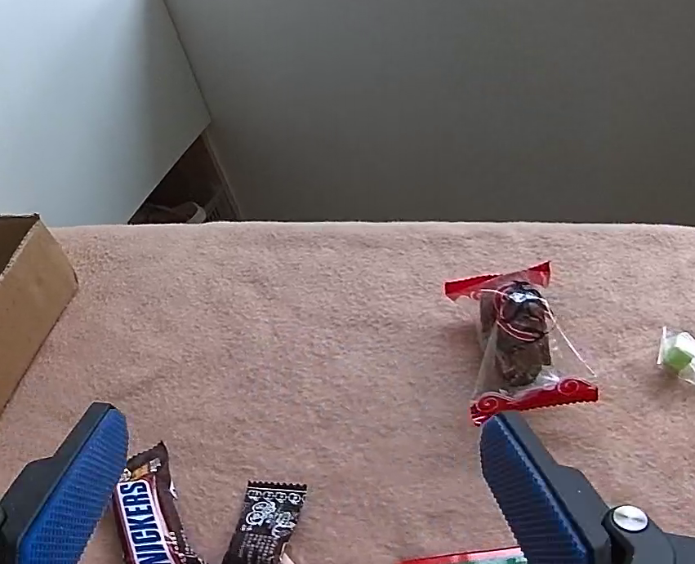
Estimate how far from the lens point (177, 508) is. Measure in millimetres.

204 millimetres

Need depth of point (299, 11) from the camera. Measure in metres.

0.64 metres

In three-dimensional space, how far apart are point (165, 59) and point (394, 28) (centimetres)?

35 centimetres

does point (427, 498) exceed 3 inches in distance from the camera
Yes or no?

yes

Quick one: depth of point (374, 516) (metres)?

0.19 metres

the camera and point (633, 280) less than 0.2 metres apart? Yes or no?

no

